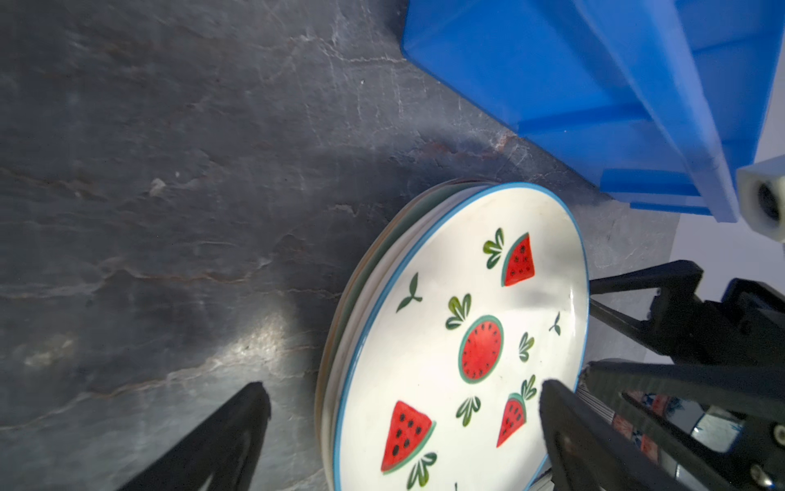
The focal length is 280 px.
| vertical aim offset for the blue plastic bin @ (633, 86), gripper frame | Up by 9cm |
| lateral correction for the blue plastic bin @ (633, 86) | Right by 9cm |
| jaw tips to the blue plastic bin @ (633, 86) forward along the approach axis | 5cm |
